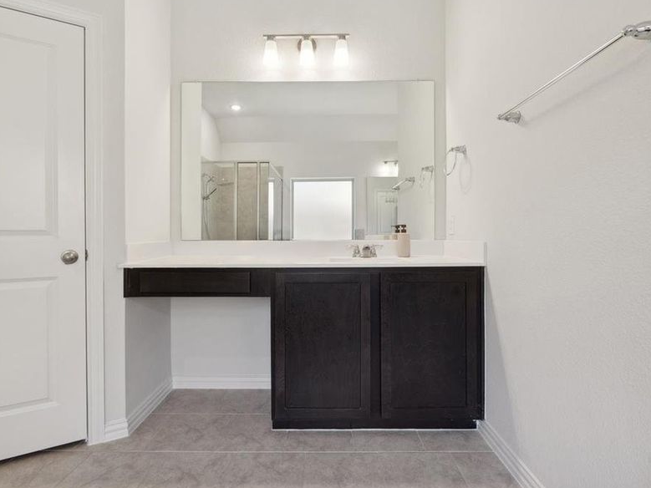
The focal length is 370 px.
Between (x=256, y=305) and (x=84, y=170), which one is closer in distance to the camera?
(x=84, y=170)

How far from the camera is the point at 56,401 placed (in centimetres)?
165

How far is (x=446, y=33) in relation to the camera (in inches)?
91.3

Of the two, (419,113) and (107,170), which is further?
(419,113)

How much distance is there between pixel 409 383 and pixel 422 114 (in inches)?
63.3

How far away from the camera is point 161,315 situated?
7.37ft

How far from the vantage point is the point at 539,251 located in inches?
52.9

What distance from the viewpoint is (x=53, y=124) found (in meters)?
1.62

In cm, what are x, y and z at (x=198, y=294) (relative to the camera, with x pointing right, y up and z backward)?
(-63, -25, -182)

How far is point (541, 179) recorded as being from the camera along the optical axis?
1315 mm

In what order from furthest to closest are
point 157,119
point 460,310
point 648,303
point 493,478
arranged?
point 157,119
point 460,310
point 493,478
point 648,303

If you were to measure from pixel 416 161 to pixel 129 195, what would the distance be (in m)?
1.67

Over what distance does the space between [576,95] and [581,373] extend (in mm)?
834

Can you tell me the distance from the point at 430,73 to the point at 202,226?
174 cm

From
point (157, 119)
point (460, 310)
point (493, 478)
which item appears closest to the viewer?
point (493, 478)

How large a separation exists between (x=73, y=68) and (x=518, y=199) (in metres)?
2.00

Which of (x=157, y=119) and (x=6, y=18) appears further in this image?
(x=157, y=119)

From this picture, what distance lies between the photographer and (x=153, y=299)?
7.04ft

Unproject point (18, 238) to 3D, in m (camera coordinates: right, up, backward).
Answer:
(-1.32, 0.02, -1.57)

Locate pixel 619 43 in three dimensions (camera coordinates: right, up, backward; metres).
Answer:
(0.76, 0.52, -0.97)

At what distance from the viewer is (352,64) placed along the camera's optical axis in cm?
237

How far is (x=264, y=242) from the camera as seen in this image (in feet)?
7.77

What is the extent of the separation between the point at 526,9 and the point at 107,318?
2.19 metres
